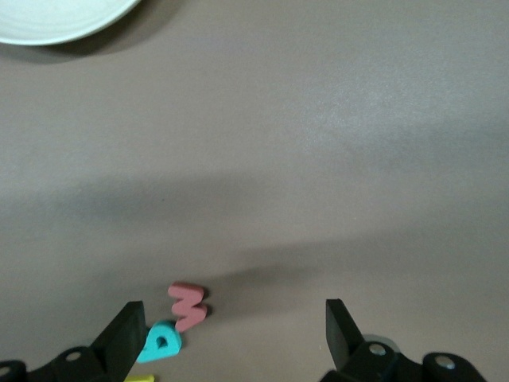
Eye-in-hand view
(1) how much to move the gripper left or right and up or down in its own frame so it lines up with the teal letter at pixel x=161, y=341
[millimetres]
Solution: Left: 60 millimetres / down: 60 millimetres.
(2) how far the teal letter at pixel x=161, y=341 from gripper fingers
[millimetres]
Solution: 105 millimetres.
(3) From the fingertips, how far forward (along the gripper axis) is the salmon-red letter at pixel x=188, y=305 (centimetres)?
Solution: 5.8 centimetres.
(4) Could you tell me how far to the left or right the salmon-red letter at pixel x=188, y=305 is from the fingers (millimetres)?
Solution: Left: 38 millimetres.
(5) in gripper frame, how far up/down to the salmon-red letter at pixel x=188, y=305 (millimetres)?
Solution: Down: 30 millimetres.
